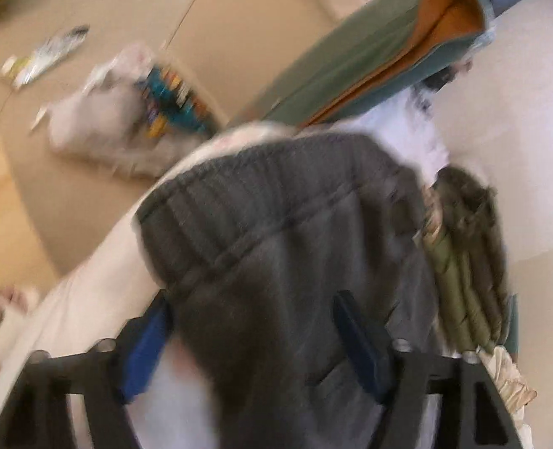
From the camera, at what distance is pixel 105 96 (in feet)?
1.386

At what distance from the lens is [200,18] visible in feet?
1.418

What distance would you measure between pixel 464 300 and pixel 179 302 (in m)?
0.390

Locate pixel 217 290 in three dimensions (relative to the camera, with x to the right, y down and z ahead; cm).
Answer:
(-2.5, 2.9, 10.8)

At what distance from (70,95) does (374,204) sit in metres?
0.732

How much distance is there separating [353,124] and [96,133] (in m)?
0.497

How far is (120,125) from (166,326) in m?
0.526

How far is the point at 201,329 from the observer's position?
0.343 ft

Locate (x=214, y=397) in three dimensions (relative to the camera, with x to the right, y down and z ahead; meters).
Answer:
(-0.028, 0.082, 0.100)

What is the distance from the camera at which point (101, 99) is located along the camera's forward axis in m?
0.419

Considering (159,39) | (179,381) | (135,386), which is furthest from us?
(159,39)

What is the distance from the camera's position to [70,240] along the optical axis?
16.18 inches

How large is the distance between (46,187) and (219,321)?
0.561 meters

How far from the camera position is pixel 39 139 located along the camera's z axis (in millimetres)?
387

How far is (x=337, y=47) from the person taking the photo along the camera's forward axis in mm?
196

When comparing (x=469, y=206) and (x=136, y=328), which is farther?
(x=469, y=206)

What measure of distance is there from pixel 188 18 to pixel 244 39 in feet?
0.604

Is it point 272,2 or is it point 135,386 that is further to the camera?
point 272,2

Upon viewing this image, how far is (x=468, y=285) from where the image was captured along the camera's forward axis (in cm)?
29.1

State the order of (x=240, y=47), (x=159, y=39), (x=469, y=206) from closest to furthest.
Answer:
(x=469, y=206) < (x=240, y=47) < (x=159, y=39)

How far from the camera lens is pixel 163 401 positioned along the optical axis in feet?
0.283

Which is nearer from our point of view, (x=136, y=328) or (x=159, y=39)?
(x=136, y=328)

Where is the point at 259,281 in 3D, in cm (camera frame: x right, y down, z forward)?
(-0.7, 2.5, 11.0)
